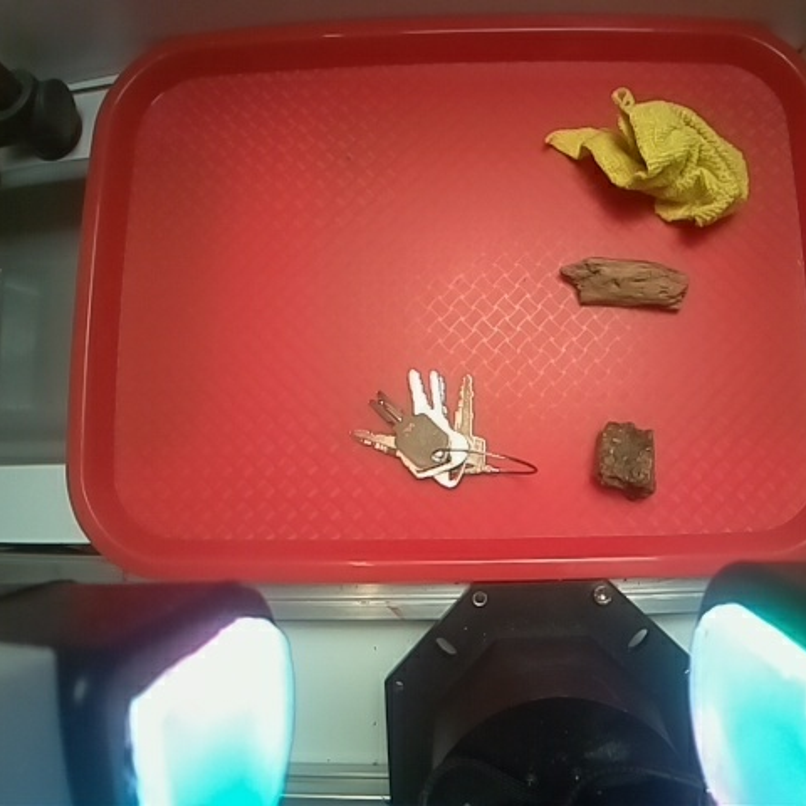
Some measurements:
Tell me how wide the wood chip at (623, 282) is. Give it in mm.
26 millimetres
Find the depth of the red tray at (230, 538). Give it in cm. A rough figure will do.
29 centimetres
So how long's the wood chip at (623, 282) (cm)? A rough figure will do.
7 centimetres
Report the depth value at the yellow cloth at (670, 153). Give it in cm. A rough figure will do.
27 centimetres
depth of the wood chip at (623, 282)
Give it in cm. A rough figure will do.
30 centimetres
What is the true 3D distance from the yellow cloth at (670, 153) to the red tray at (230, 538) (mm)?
297 millimetres
